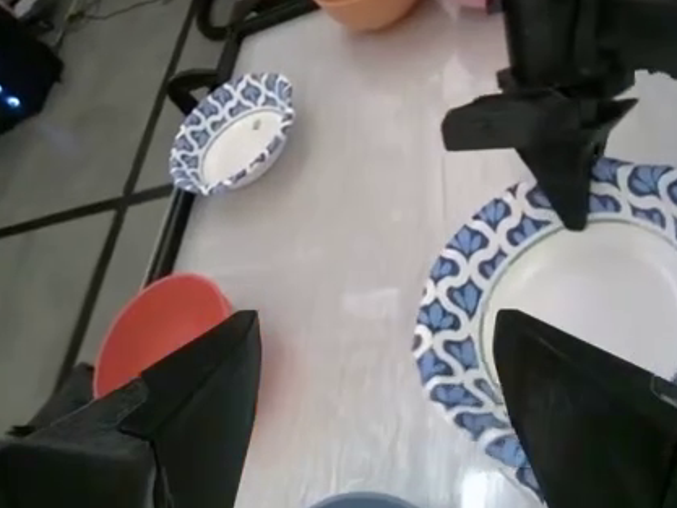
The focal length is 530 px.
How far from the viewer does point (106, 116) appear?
7.846 ft

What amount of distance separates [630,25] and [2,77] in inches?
127.81

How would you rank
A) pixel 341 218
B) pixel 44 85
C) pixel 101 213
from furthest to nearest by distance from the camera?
1. pixel 44 85
2. pixel 101 213
3. pixel 341 218

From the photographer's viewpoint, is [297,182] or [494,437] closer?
[494,437]

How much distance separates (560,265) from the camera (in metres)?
0.352

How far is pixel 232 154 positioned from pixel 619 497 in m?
0.643

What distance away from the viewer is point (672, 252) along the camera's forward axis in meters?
0.304

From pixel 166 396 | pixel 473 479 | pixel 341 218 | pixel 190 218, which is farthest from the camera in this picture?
pixel 190 218

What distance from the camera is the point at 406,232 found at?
49.3cm

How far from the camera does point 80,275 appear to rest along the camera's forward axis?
6.090 feet

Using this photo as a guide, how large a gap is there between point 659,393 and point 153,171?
2.088m

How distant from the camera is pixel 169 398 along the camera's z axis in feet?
0.228

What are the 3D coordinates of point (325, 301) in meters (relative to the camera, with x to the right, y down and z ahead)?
(-0.013, 0.044, 0.498)

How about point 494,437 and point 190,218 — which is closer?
point 494,437

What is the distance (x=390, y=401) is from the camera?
422 millimetres

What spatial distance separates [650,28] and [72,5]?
392.0cm

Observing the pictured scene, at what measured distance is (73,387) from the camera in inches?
37.11

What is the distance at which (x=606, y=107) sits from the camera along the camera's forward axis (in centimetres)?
28.8

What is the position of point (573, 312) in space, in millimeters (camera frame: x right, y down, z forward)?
(155, 38, 348)

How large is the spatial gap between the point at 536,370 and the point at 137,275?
69.96 inches

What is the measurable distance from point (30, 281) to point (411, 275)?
1.965 metres

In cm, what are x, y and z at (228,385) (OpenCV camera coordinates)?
(-1.7, 2.1, 8.3)

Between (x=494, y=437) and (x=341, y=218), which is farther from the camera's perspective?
(x=341, y=218)
